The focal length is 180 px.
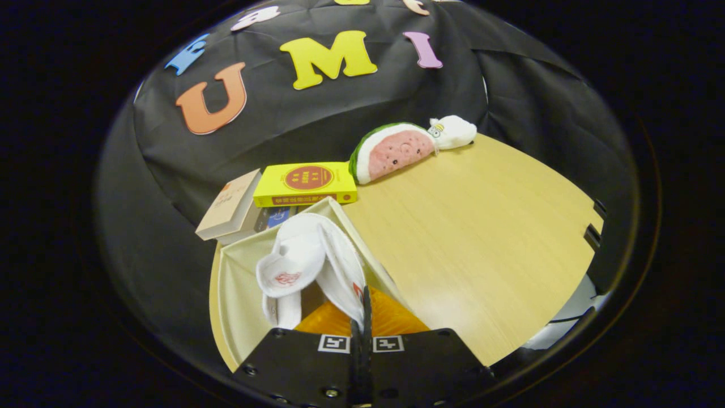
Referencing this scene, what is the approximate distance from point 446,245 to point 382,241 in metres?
0.128

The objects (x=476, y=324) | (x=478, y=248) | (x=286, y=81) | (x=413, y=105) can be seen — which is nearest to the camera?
(x=476, y=324)

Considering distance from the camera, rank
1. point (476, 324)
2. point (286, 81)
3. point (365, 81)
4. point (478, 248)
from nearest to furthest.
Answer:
point (476, 324) < point (478, 248) < point (286, 81) < point (365, 81)

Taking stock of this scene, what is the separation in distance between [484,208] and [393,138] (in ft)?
1.048

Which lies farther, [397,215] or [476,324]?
[397,215]

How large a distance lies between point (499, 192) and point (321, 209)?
1.410ft

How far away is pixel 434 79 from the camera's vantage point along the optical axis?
64.9cm

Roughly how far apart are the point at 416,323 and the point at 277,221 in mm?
422

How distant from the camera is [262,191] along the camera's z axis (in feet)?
1.332

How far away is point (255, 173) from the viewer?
51.7 centimetres

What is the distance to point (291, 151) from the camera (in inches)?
25.65

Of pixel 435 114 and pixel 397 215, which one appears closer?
pixel 397 215

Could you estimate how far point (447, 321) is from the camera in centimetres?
20.2

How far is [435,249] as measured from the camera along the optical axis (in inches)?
12.50

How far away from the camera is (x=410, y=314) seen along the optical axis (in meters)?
0.094

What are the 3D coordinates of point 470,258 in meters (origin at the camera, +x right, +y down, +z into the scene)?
(0.184, 0.105, 0.277)

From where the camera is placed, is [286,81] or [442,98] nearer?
[286,81]

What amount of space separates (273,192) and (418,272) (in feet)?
1.247

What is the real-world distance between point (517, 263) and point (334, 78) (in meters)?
0.860

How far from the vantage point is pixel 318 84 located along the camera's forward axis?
52.6 cm

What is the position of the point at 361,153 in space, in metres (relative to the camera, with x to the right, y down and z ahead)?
(-0.019, -0.166, 0.476)

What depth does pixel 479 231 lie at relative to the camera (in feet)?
1.039

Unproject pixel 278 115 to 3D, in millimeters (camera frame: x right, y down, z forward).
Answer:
(-337, -398, 547)
